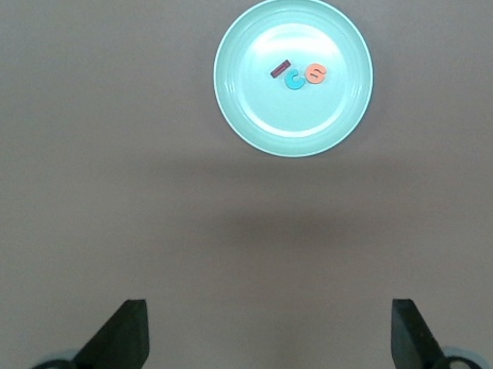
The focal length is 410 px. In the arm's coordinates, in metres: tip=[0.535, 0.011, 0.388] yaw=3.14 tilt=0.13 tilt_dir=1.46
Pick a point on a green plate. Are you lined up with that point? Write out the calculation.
Green plate: pixel (285, 121)
Going straight down, the gripper lands at: (293, 137)
Error right in the picture: about -0.010 m
Error up in the picture: about 0.020 m
Picture right, in the arm's axes = (cos(yaw), sin(yaw)) = (cos(3.14), sin(3.14)) = (-1.000, 0.002)
Picture up, in the arm's axes = (-sin(yaw), cos(yaw)) = (-0.002, -1.000)
Move = error right * picture right + error up * picture up = -0.010 * (-1.000, 0.002) + 0.020 * (-0.002, -1.000) = (0.010, -0.020) m
New position = tip + move = (0.535, 0.011) + (0.010, -0.020) = (0.545, -0.009) m
Distance to move = sqrt(0.010^2 + (-0.020)^2) = 0.022 m
Lined up (within 0.02 m)? 0.022 >= 0.02, so no
